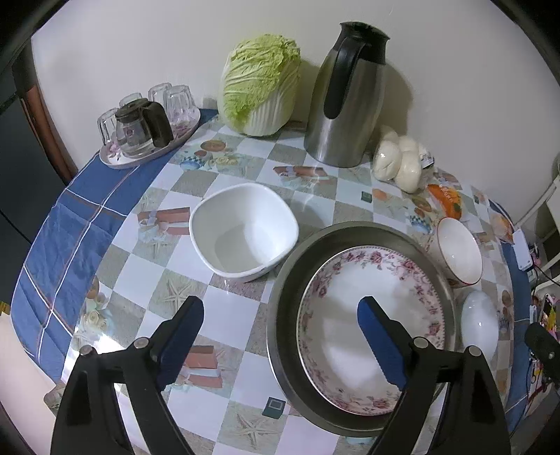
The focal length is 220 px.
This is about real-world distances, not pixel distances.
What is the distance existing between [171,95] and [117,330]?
0.474 meters

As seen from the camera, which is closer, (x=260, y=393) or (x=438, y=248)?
(x=260, y=393)

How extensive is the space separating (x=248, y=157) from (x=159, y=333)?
359 mm

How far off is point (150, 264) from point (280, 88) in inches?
13.62

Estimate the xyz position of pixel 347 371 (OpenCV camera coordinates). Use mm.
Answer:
(69, 133, 182)

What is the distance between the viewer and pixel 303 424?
0.173 m

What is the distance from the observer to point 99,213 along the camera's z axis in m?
0.288

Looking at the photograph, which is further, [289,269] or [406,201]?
[406,201]

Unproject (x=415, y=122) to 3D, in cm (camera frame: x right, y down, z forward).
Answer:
(31.8, -27.6, 37.2)

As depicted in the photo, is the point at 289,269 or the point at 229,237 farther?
the point at 229,237

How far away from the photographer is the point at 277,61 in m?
0.252

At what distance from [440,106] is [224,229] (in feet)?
1.721

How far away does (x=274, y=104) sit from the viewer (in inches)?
12.81

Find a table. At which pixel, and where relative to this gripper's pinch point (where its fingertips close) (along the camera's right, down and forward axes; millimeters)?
[245,315], offset (-39, 52, 106)

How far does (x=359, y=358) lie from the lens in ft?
0.633

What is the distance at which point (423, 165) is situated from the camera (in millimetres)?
348

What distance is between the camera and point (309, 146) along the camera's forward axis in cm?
39.0

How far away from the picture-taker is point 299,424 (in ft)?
0.570
